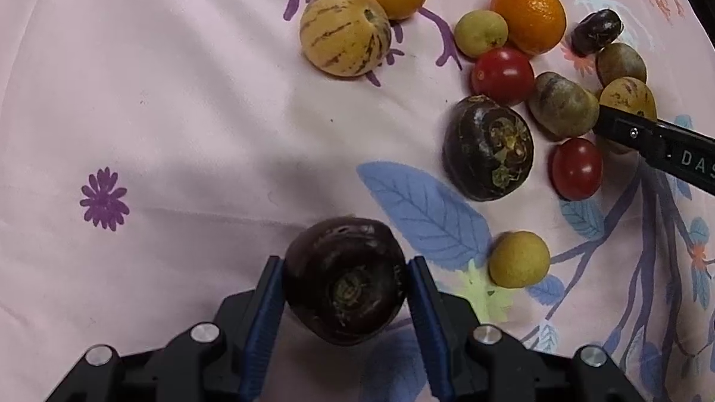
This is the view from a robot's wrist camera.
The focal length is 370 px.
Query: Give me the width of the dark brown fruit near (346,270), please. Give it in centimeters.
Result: 4.0 centimeters.
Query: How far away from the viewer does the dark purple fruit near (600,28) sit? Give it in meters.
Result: 0.178 meters.
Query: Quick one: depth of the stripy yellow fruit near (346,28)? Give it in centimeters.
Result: 13.8 centimeters.
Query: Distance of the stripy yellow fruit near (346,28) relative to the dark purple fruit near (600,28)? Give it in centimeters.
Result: 17.1 centimeters.
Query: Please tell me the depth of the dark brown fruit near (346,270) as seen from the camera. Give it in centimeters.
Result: 10.9 centimeters.
